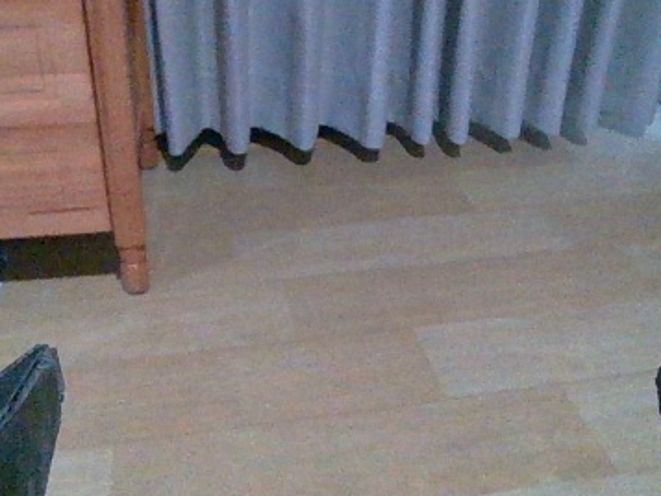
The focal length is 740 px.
Please compare the point at (539, 280) and the point at (643, 2) and say which is nearer to the camera. The point at (539, 280).
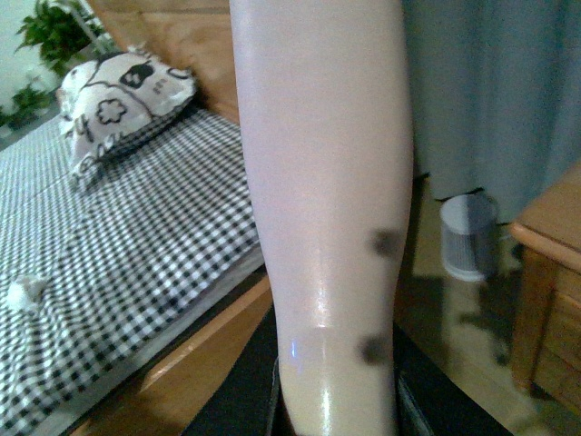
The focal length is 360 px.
Please compare the point at (137, 121) and the point at (105, 410) and say which is nearer to the camera. The point at (105, 410).
